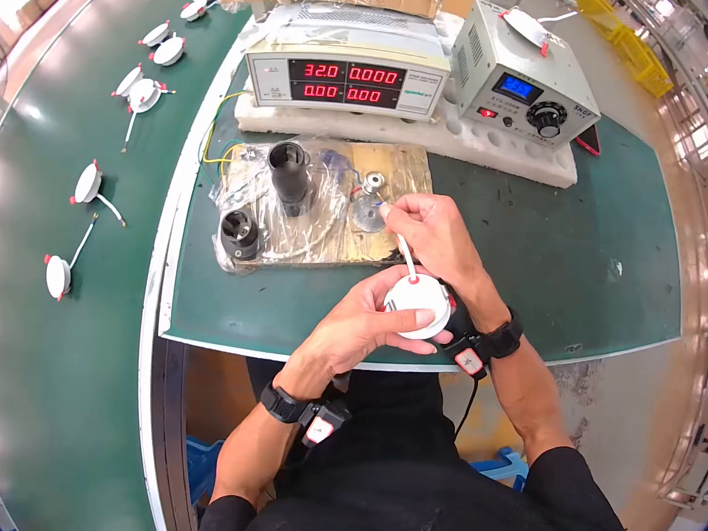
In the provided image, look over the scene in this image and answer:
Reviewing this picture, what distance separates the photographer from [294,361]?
28.9 centimetres

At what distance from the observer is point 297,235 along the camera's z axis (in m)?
0.336

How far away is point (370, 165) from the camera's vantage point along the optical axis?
36.9 centimetres

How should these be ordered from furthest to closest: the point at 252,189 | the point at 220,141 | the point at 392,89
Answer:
the point at 220,141 > the point at 252,189 > the point at 392,89

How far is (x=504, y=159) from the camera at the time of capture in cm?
37.0

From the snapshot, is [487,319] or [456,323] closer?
[487,319]

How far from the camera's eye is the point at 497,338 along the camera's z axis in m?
0.286

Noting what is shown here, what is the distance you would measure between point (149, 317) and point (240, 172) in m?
0.243

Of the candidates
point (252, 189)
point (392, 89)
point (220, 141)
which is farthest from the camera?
point (220, 141)

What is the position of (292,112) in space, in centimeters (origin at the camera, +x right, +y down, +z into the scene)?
(-8.0, -20.2, 34.5)

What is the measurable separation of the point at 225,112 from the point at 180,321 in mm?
320

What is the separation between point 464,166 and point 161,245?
46.3cm

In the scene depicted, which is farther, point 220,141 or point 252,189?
point 220,141

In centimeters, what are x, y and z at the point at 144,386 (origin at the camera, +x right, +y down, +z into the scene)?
(-30.2, 18.0, 32.1)

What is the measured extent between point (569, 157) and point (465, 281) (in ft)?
1.111

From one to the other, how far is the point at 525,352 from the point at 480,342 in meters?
0.059

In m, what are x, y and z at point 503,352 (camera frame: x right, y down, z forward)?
(0.168, 0.098, 0.290)

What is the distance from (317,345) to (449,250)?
0.521 feet

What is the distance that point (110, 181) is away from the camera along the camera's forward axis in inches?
15.03

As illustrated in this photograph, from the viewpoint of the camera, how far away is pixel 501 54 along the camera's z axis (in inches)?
9.75

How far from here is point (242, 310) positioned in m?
0.341

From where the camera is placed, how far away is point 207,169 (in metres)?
0.368
